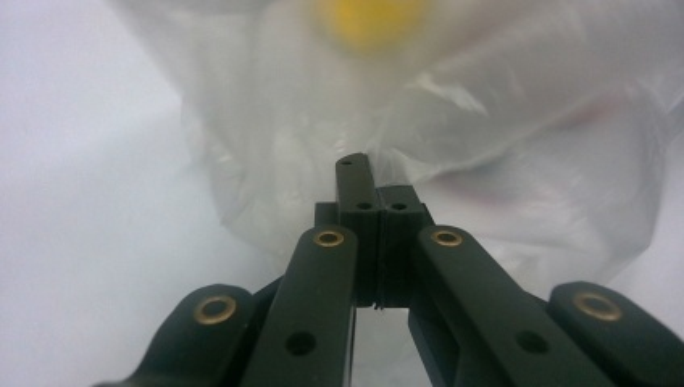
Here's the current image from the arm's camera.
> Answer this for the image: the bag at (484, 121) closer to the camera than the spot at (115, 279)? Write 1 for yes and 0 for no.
0
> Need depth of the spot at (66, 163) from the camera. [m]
0.169 m
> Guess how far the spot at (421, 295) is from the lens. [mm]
77 mm
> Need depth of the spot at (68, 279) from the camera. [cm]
13.7 cm
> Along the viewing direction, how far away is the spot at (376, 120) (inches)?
7.2 in
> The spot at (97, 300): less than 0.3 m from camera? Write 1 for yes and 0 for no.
1
